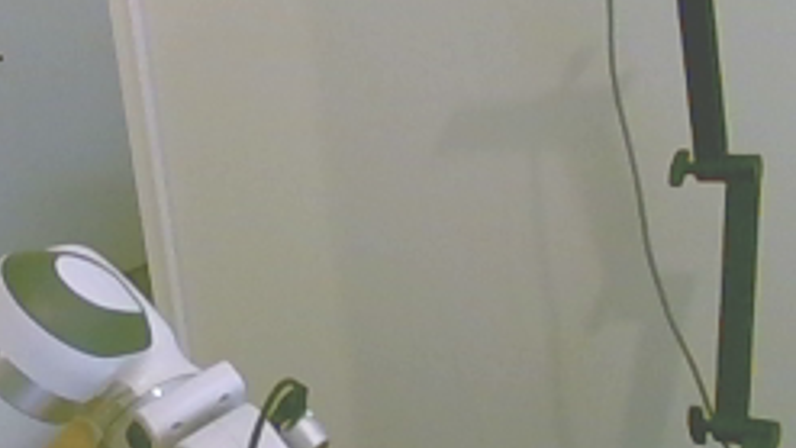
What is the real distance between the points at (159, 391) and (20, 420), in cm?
9.0
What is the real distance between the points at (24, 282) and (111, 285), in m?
0.063
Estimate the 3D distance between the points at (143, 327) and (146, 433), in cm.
6.8
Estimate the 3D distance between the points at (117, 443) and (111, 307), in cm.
8.8
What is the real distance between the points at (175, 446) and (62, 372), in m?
0.074
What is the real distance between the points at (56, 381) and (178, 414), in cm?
7.0
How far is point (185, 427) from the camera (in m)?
0.701
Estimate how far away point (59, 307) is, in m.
0.695
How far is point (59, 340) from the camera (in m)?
0.691
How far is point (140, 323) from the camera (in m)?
0.740
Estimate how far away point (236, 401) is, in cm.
70.9
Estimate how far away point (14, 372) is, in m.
0.694
